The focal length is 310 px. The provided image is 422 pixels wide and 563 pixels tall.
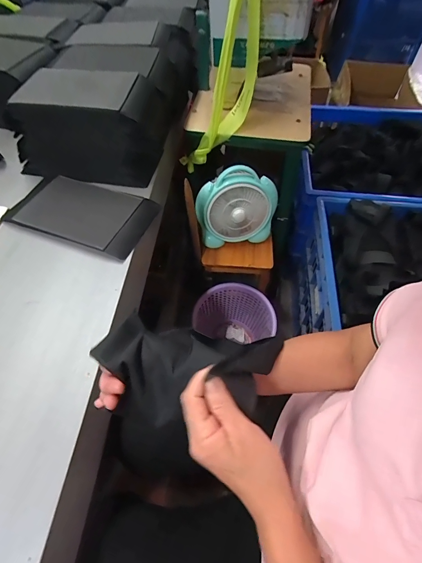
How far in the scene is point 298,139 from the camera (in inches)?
31.60

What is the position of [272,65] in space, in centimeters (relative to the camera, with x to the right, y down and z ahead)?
(16.7, -59.0, 85.2)

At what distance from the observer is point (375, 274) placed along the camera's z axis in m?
0.873

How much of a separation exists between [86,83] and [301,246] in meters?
0.917

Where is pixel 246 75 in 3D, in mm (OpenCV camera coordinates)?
(90, -523, 793)

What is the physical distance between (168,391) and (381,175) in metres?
1.249

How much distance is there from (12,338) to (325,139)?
4.243 feet

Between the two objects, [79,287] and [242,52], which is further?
[242,52]

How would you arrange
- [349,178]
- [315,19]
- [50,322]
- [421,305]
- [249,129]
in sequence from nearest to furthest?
[421,305] → [50,322] → [249,129] → [349,178] → [315,19]

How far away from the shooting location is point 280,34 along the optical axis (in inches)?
28.81

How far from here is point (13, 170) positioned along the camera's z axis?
749 mm

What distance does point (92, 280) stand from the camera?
0.557m

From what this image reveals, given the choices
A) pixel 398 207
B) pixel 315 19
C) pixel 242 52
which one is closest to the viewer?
pixel 242 52

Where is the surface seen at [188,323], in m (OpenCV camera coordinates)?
(-0.081, 0.150, 1.114)

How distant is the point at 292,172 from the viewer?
1186 millimetres

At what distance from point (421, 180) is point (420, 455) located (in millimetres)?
1340

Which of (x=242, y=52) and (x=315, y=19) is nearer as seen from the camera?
(x=242, y=52)

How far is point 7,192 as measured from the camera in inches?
28.05

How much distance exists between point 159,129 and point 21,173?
34.4cm

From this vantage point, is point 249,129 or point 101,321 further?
point 249,129

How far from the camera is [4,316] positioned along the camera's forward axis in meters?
0.513

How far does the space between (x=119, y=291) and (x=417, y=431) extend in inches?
18.05

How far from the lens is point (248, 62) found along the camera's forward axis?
778 mm
